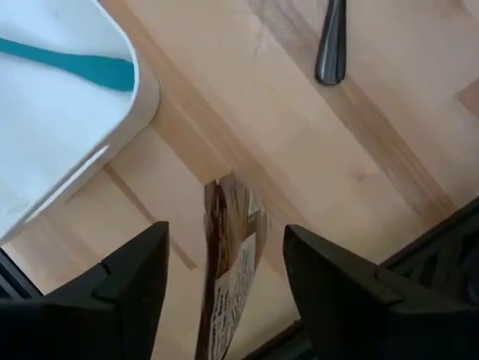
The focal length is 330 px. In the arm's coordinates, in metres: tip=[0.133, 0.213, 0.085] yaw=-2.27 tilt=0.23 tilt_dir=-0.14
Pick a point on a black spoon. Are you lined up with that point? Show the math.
Black spoon: at (331, 53)
Where the gripper would land: (234, 185)
Offset right in the image ≈ 0.054 m
Offset up in the image ≈ 0.079 m
Image right, in the arm's axes = (cos(yaw), sin(yaw)) = (cos(-2.27), sin(-2.27)) = (-0.644, -0.765)
Image up, in the arm's axes = (-sin(yaw), cos(yaw)) = (0.765, -0.644)
Move = offset right · image right + offset up · image up = 0.054 · (-0.644, -0.765) + 0.079 · (0.765, -0.644) = (0.026, -0.092) m
Goal = tip + move = (0.133, 0.213) + (0.026, -0.092) = (0.159, 0.121) m
Length of the move = √(0.026² + (-0.092)²) = 0.096 m
Lined up (within 0.02 m)? 0.096 ≥ 0.02, so no
